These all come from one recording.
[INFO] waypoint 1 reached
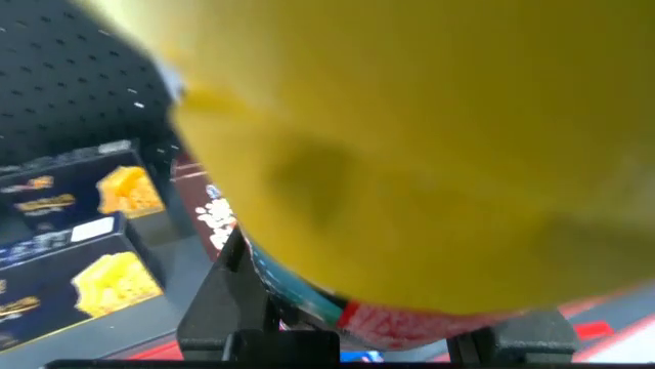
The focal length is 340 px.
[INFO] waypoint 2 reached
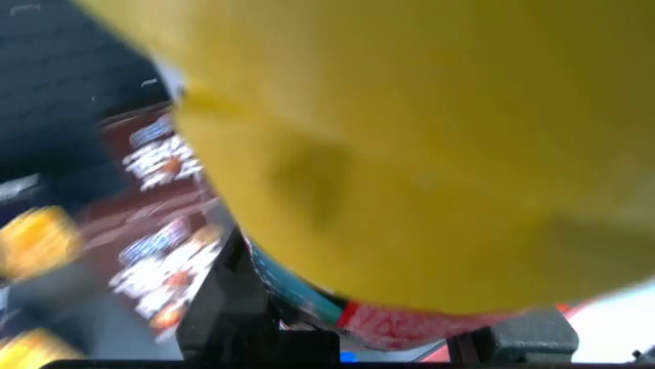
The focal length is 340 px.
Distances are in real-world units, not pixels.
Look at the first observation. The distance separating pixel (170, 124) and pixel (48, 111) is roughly 142 mm.
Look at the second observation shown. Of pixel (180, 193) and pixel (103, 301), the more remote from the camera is pixel (103, 301).
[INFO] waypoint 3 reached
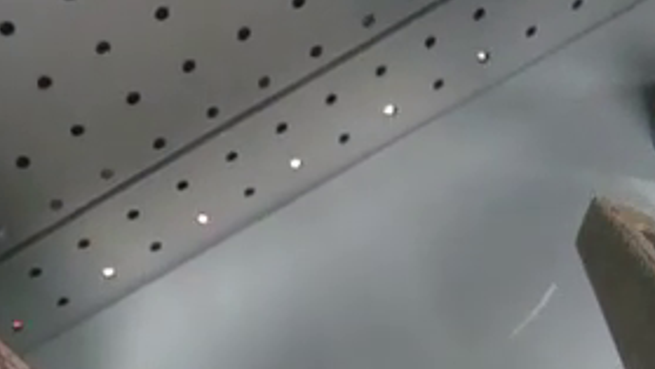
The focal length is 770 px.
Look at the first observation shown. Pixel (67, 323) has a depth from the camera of 338 mm.
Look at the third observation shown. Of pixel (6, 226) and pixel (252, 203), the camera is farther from pixel (252, 203).
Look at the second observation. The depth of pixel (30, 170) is 396 mm.
